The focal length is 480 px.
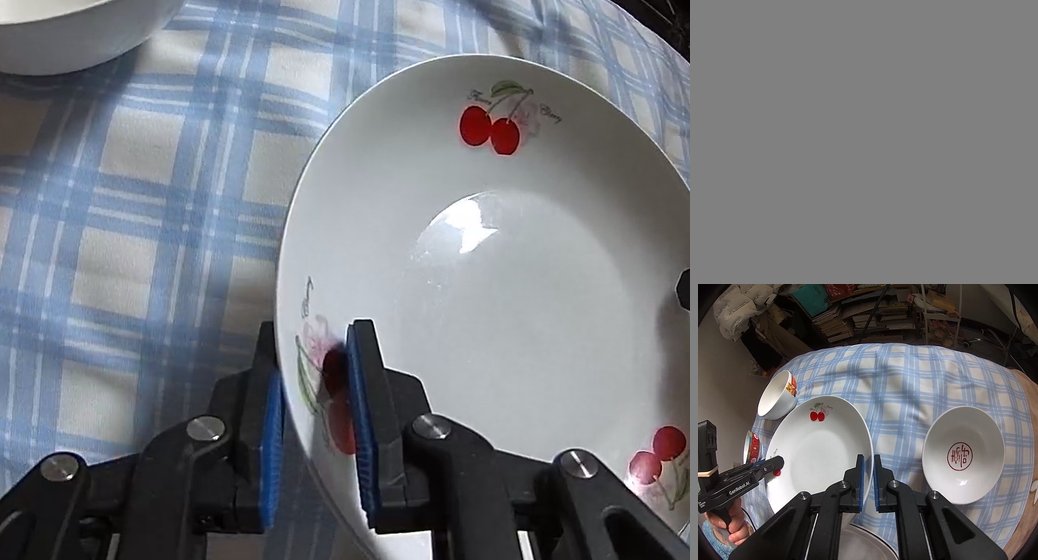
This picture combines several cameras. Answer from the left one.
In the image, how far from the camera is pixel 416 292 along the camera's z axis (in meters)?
0.151

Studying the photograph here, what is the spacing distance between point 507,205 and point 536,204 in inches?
0.55

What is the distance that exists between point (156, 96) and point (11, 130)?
63 millimetres

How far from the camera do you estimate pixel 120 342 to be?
0.530 ft

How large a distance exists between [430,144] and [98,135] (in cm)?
12.4

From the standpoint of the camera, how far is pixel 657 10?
2.703 ft

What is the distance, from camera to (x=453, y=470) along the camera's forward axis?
0.236ft

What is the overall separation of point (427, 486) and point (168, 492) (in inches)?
1.63

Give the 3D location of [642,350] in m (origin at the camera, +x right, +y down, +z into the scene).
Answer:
(0.121, 0.033, 0.168)

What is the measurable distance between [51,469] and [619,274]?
0.645 feet

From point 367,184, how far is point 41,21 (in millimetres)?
112

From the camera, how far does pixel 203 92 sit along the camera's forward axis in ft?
0.582

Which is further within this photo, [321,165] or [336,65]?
[336,65]

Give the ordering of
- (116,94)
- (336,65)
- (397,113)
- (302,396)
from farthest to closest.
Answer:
(336,65)
(116,94)
(397,113)
(302,396)

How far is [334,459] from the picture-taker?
0.107 meters

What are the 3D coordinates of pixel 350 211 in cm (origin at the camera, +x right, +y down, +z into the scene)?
(0.1, -2.0, 13.6)

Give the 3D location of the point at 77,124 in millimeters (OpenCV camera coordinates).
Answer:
(-104, -58, 159)

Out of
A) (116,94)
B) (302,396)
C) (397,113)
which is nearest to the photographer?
(302,396)

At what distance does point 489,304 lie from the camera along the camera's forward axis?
0.519 feet

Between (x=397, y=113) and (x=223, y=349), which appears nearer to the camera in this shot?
(x=397, y=113)

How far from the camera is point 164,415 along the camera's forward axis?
16.8 centimetres

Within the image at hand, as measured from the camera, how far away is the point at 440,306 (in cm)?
15.3
